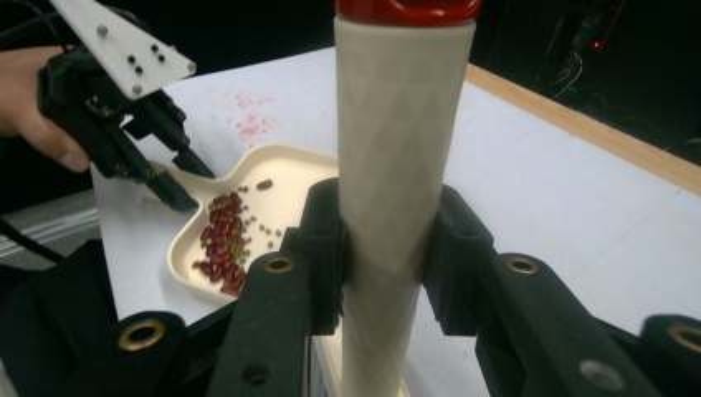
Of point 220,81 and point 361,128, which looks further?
point 220,81

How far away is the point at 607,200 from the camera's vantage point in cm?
34.6

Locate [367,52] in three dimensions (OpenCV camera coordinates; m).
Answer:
(0.003, -0.025, 0.061)

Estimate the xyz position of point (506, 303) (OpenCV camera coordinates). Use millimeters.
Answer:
(28, 19, 63)

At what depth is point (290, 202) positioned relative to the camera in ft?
1.11

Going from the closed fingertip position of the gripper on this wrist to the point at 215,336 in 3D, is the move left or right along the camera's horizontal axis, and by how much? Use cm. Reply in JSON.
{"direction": "left", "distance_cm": 3.4}

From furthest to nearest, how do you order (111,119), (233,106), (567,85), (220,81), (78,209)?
(567,85)
(78,209)
(220,81)
(233,106)
(111,119)

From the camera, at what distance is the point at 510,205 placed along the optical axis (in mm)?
338

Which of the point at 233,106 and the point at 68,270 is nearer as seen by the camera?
the point at 68,270

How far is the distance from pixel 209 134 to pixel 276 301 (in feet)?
1.31

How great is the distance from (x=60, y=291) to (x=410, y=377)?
331 mm

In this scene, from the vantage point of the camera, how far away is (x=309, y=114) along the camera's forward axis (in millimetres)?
457

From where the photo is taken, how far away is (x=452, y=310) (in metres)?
0.08

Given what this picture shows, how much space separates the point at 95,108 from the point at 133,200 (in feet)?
0.36

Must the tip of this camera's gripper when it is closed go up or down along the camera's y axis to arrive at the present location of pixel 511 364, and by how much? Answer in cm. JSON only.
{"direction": "down", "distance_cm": 2.5}

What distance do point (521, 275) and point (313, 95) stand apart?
462 millimetres

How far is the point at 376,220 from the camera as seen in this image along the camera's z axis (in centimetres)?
7.9

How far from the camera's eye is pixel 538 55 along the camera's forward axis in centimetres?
147.4

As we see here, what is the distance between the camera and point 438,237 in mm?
83

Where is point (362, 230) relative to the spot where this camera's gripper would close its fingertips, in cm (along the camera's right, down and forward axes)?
(-0.6, 0.1, -3.1)

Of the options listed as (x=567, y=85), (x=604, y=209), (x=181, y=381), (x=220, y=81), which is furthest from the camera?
(x=567, y=85)

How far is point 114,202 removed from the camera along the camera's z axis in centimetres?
33.2

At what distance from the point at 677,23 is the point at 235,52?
64.60 inches

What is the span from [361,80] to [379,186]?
2.1 cm

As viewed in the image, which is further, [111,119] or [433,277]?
[111,119]

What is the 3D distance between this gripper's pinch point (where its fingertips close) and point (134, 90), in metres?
0.20

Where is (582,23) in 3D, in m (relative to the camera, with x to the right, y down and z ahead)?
(1.036, -0.775, 1.585)
